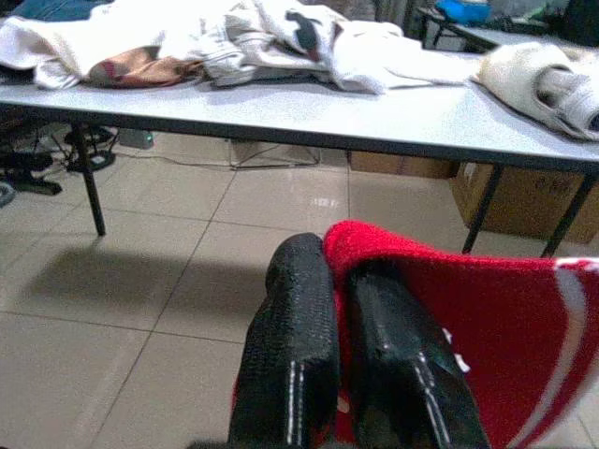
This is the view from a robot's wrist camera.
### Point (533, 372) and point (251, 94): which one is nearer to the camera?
point (533, 372)

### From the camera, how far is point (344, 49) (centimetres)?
58.5

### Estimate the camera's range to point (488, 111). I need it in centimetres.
55.0

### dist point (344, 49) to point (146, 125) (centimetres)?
32.5

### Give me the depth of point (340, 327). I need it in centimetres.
6.9

